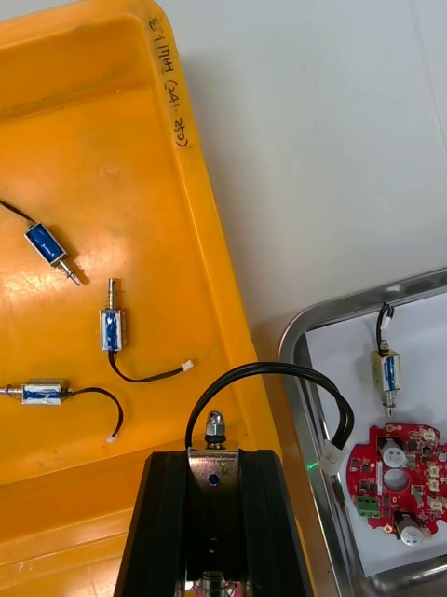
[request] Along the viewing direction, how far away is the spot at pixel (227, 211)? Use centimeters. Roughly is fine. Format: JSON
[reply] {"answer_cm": 28}
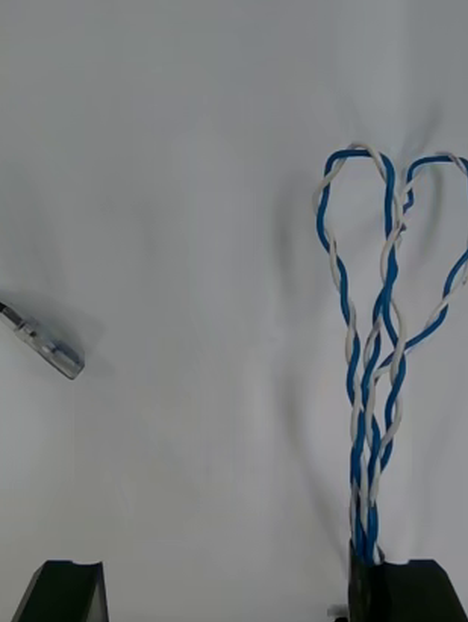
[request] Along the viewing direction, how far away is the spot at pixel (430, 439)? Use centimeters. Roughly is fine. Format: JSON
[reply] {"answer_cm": 15}
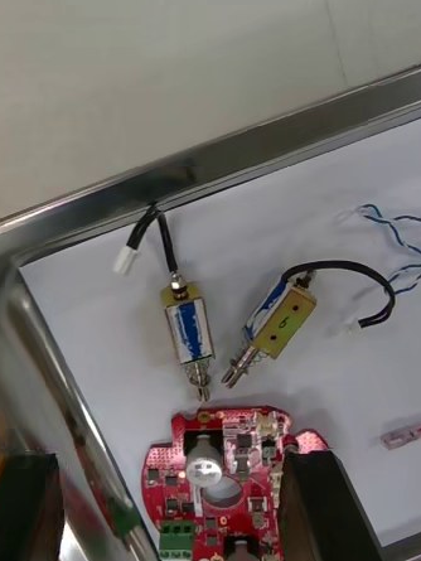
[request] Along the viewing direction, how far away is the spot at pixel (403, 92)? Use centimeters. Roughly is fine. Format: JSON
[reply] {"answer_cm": 16}
